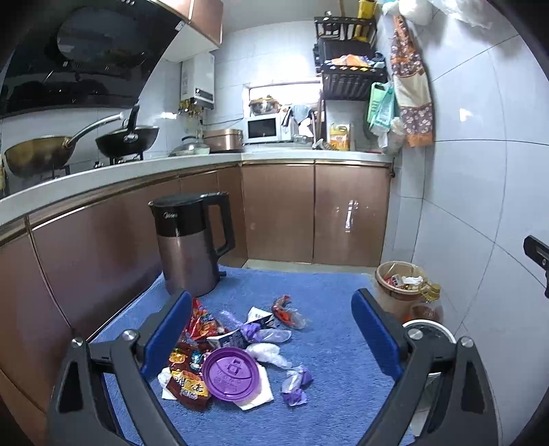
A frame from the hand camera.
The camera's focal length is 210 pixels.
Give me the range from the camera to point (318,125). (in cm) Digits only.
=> 149.2
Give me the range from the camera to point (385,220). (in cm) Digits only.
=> 114.6
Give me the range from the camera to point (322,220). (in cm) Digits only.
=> 124.6
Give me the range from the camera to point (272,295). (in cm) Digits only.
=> 49.1
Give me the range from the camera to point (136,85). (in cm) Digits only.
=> 76.5
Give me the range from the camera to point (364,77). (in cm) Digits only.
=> 90.4
